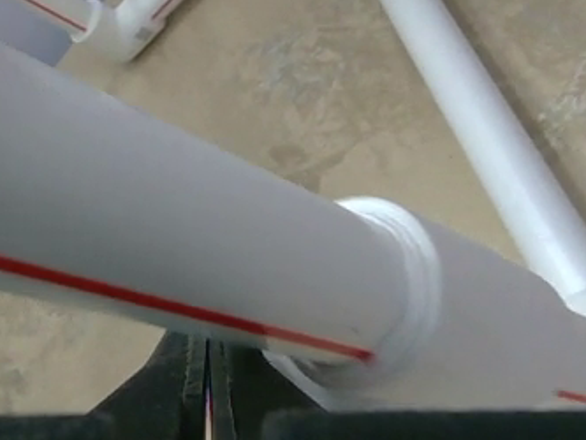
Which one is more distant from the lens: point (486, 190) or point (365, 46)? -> Point (365, 46).
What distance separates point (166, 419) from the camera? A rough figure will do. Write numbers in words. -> Eight centimetres.
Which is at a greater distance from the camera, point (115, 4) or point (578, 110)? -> Point (115, 4).
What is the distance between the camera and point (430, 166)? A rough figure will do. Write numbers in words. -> Thirty-six centimetres.
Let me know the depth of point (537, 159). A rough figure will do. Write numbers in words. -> Thirty-one centimetres.
